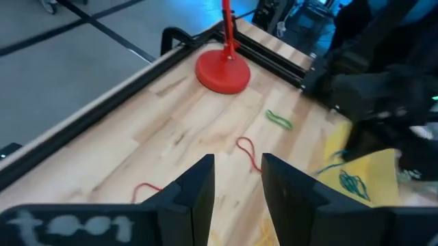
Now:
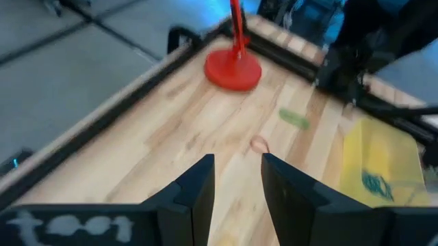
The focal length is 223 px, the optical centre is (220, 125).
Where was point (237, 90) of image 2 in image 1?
[226, 91]
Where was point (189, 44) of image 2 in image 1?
[182, 47]
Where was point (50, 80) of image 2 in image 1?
[41, 77]
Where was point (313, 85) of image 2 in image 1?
[299, 90]
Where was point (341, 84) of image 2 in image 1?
[326, 90]
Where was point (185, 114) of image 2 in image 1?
[174, 112]
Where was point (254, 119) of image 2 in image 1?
[241, 119]
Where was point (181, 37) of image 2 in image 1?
[174, 41]
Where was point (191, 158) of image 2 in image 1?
[179, 155]
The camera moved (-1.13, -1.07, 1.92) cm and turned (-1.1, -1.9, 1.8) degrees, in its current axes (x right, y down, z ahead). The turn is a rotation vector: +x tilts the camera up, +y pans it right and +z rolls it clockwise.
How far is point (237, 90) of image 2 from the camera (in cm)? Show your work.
Match in image 1: (226, 91)
Lens distortion: small
With the camera's turn undone = (226, 91) rotated by (1.1, 1.9, -1.8) degrees = (232, 86)
Disparity in x = 232 - 237 = -5 px, too small to triangulate
Depth ~ 53.7 cm
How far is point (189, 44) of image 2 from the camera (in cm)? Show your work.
Match in image 1: (182, 47)
Lens distortion: small
With the camera's turn undone = (182, 47) rotated by (1.1, 1.9, -1.8) degrees = (187, 44)
Disparity in x = 187 - 189 = -2 px, too small to triangulate
Depth ~ 59.3 cm
